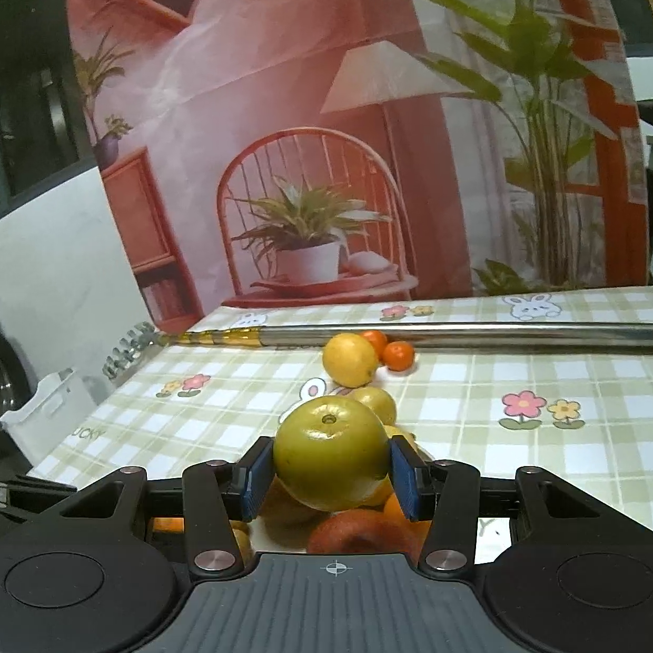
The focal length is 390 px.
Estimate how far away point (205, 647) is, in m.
0.038
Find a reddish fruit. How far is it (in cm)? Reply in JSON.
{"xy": [359, 530], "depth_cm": 18.9}
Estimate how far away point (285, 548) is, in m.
0.255
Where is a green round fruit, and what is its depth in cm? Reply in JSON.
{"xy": [330, 446], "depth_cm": 12.6}
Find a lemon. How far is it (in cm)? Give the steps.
Position in the image: (350, 361)
Edges: (330, 339), (371, 380)
Span in the image = √((371 - 330)² + (380 - 339)²) = 58 px
Actual span ≈ 6.1 cm
Depth = focal length × actual span / span in the image = 390 × 6.1 / 58 = 41.0 cm
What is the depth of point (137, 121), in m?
0.738
